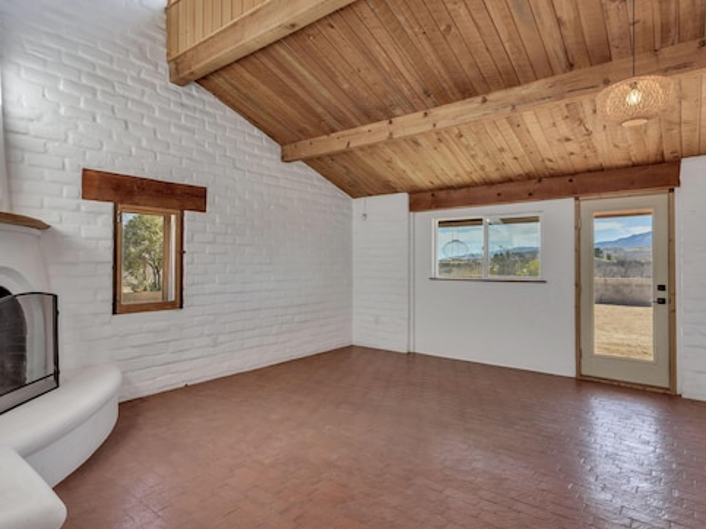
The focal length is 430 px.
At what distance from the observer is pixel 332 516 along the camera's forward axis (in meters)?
2.21

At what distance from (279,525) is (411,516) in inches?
26.3

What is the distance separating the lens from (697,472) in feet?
9.38

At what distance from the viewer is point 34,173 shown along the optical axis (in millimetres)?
3232

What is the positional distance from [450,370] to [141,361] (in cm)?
349

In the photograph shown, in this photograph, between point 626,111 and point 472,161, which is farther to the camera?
point 472,161

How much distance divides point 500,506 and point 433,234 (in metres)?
4.22

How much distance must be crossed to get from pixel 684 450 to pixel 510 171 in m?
3.17

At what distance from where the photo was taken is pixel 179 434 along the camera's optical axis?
3.15 meters

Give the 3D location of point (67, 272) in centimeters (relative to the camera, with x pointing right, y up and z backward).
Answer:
(-240, -7, -342)

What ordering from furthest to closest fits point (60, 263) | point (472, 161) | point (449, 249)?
point (449, 249) → point (472, 161) → point (60, 263)

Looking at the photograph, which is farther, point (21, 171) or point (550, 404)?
point (550, 404)

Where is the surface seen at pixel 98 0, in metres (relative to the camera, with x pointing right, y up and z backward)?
(-2.35, 2.43, -3.70)

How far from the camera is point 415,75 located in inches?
151

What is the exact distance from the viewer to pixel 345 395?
4231 millimetres

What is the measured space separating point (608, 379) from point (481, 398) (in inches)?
67.0

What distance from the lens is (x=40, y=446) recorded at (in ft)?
7.34

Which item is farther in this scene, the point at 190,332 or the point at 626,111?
the point at 190,332

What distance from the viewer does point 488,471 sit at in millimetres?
2759

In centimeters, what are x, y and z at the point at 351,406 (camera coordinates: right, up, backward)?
(-2, -129, -390)

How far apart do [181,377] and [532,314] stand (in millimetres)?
4131

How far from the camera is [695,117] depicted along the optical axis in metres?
3.84

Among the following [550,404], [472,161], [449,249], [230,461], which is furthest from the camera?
[449,249]
